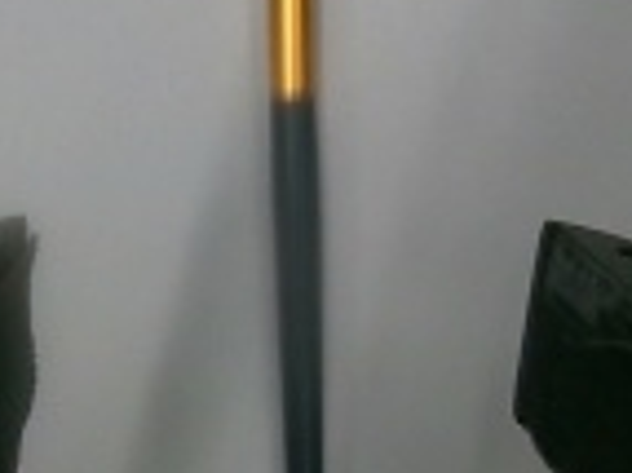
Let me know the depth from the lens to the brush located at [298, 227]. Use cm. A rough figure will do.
17 cm

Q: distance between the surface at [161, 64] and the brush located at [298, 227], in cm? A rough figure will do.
4 cm

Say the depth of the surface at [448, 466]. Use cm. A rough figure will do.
18 cm

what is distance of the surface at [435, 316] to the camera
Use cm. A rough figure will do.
17 cm

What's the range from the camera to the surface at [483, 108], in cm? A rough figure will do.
17 cm

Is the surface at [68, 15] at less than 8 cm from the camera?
No

